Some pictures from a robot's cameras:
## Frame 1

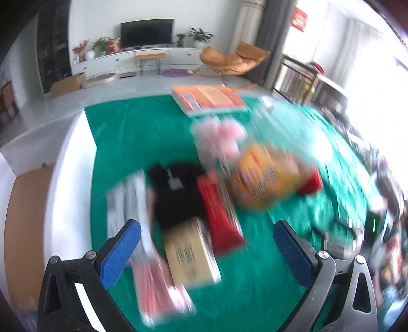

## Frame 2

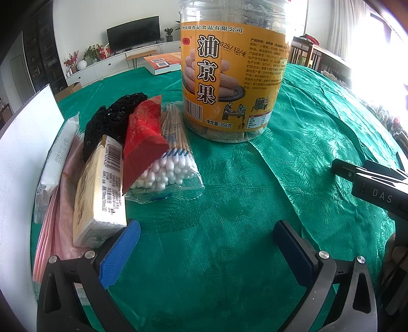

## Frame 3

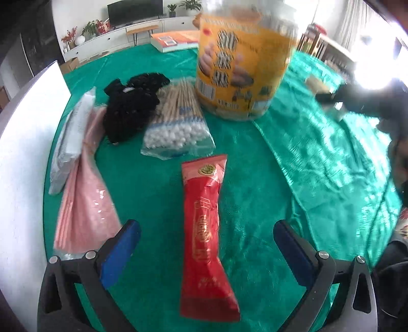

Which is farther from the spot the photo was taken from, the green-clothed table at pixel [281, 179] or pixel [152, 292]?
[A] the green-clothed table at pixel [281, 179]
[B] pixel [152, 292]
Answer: [A]
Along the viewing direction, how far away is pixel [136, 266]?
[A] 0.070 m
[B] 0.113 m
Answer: [B]
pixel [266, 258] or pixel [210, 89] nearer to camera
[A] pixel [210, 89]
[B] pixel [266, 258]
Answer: [B]
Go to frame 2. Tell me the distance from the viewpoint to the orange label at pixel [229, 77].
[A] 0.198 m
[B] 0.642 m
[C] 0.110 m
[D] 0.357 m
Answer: [C]
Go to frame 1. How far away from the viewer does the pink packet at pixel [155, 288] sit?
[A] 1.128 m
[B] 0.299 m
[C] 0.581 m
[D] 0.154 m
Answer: [D]
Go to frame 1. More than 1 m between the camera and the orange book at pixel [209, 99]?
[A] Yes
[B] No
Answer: [B]
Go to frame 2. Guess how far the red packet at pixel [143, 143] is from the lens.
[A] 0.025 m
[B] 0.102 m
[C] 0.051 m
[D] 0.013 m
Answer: [B]
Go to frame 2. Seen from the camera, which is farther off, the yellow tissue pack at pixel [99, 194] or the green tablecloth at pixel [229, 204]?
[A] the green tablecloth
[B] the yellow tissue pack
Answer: [A]
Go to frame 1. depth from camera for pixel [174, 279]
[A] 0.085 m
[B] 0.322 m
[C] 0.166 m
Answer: [C]
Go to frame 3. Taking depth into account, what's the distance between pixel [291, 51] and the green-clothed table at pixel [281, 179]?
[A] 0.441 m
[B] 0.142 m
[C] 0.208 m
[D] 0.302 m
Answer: [B]
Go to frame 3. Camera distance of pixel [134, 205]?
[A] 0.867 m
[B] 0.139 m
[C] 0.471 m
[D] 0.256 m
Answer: [B]
